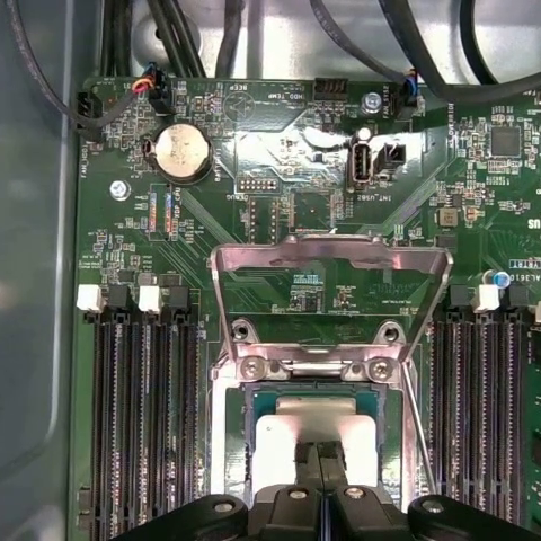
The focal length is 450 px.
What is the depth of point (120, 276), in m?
0.167
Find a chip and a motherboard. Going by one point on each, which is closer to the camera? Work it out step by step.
Chip: at (504, 135), depth ~ 17.2 cm
Motherboard: at (494, 298), depth ~ 15.1 cm
Depths: 15.1 < 17.2
Answer: motherboard
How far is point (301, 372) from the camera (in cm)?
16.2
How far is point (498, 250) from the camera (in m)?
0.170
